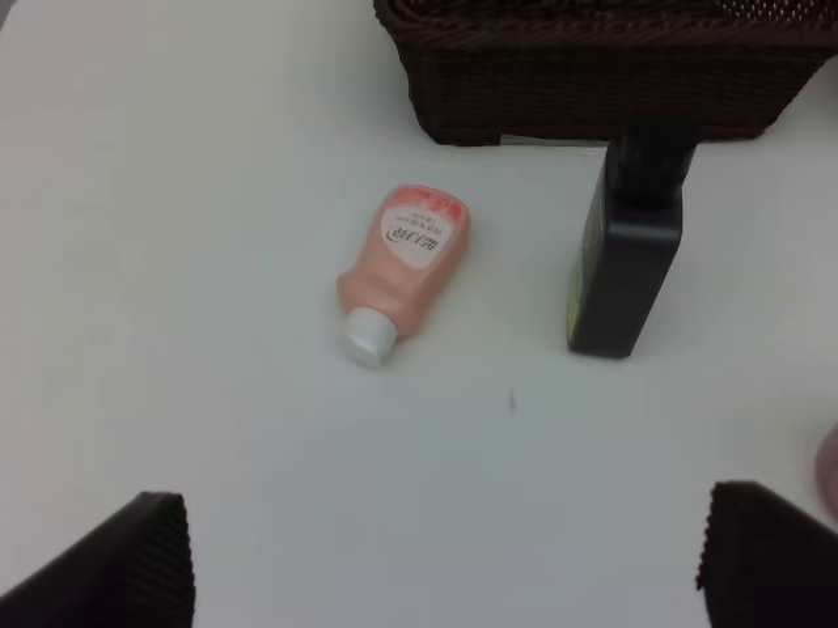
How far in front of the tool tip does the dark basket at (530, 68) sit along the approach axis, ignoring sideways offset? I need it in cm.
38.5 cm
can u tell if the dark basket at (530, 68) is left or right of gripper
right
